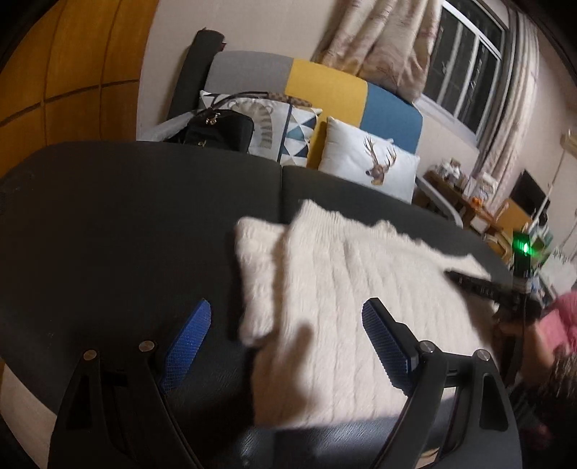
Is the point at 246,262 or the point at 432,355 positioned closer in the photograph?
the point at 432,355

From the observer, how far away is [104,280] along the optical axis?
0.162m

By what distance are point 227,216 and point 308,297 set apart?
0.169m

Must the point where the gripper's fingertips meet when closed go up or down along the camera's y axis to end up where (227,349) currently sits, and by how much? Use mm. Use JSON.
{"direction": "down", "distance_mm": 50}

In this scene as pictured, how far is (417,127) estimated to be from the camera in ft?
3.039

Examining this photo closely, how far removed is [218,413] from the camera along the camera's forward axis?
11.5 cm

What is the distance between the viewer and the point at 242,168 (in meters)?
0.415

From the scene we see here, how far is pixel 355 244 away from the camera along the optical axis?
0.778ft

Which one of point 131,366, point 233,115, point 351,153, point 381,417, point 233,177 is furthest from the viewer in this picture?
point 351,153

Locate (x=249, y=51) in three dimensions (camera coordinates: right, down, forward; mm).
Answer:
(-163, -884, 742)

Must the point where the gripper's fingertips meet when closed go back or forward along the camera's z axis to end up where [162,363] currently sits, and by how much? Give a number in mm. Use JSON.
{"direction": "back", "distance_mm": 69}

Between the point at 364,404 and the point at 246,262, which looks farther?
the point at 246,262

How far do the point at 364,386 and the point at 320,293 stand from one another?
0.082 meters

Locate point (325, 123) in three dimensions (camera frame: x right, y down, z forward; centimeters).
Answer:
(18.2, -52.5, 88.3)

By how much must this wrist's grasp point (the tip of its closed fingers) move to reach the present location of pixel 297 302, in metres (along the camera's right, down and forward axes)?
(0.010, 0.010, 0.030)

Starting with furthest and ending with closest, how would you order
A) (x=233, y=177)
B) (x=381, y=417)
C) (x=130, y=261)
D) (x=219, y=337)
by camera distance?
(x=233, y=177)
(x=130, y=261)
(x=219, y=337)
(x=381, y=417)

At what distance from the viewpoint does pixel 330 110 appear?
0.858 meters

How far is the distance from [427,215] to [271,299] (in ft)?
1.803

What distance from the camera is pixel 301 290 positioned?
0.556 ft

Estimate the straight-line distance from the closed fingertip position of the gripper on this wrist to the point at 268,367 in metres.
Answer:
0.050

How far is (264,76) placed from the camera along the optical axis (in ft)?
2.562

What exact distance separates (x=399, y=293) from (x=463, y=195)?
135.5cm

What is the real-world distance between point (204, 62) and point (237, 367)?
1167 millimetres

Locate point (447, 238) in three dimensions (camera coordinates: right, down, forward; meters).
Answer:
(0.412, -0.007, 0.451)

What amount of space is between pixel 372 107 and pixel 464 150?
3.343 ft

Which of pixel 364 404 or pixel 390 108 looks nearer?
pixel 364 404

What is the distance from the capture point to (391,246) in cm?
26.5
